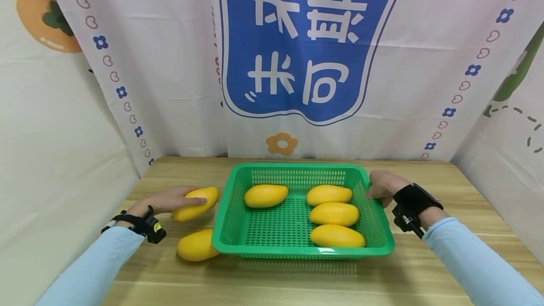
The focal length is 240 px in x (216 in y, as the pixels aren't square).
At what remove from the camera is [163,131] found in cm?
76.9

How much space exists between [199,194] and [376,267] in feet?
1.40

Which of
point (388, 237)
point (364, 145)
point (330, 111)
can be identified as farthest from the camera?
point (364, 145)

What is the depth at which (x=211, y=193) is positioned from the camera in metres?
0.58

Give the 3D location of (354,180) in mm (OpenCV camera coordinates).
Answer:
(218, 81, 634)

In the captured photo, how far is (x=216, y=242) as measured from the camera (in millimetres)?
464

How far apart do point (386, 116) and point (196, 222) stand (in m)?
0.63

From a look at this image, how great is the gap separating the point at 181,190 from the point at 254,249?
216mm

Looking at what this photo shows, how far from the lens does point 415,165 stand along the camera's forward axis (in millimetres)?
765

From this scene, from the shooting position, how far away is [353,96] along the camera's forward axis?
664 mm

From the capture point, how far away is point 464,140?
73.5 centimetres

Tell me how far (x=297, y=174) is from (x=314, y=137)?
0.18 meters

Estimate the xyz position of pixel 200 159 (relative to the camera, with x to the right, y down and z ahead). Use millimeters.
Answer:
(-244, 25, 833)

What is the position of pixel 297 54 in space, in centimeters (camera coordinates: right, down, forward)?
(6.0, -25.6, 55.6)

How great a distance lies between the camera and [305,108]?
0.68 metres

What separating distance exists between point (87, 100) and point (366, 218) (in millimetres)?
703

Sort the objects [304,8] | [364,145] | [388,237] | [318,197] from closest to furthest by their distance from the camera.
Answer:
1. [388,237]
2. [304,8]
3. [318,197]
4. [364,145]

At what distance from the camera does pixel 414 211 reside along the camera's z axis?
39.2cm

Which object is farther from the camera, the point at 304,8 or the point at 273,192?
the point at 273,192

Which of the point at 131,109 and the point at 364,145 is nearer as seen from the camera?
the point at 131,109

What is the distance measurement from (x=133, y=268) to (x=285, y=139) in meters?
0.53

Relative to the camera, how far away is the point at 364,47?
1.866ft

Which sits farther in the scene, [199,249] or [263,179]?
[263,179]
